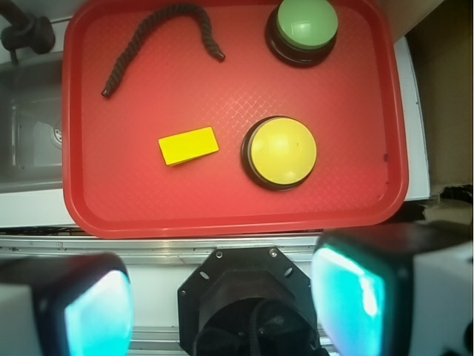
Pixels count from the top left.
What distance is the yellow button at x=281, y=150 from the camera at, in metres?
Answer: I'd say 0.257 m.
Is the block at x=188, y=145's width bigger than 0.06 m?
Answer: No.
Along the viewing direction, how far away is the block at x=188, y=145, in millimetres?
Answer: Its depth is about 274 mm.
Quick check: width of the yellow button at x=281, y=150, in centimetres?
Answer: Close to 7.3 cm.
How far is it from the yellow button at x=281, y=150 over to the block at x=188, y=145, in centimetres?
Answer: Looks like 10.2 cm.
